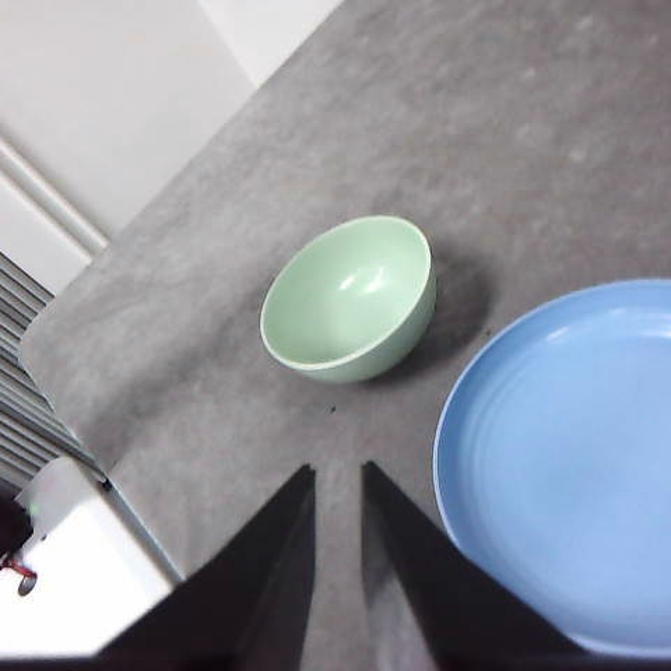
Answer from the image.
Q1. Does the end effector need a leftward or rightward shift to align with the bowl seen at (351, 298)?
[a] left
[b] right
A1. b

Q2. How far should the end effector advance along its axis to be level with the bowl?
[a] 38.0 cm
[b] 7.5 cm
[c] 22.1 cm
[d] 12.8 cm
A2. a

Q3. You're trying to reach the plate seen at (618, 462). Move left or right?
[a] right
[b] left
A3. a

